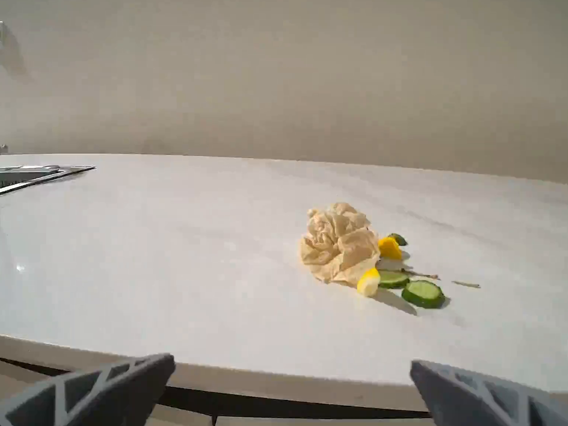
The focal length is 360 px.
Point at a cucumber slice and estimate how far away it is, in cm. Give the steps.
Pixel: (424, 294)
Endpoints: (405, 287), (443, 301)
Size in pixels = √((443 − 405)² + (301 − 287)²) = 40 px
Real size ≈ 2.5 cm
Depth = focal length × real size ÷ size in pixels = 360 × 2.5 ÷ 40 = 22.5 cm
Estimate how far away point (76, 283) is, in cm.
23.2
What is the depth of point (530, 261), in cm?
31.3
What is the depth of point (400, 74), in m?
1.001
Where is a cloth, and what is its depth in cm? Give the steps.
Pixel: (339, 245)
Endpoints: (301, 238), (378, 247)
Size in pixels = √((378 − 301)² + (247 − 238)²) = 78 px
Real size ≈ 5.9 cm
Depth = focal length × real size ÷ size in pixels = 360 × 5.9 ÷ 78 = 27.2 cm
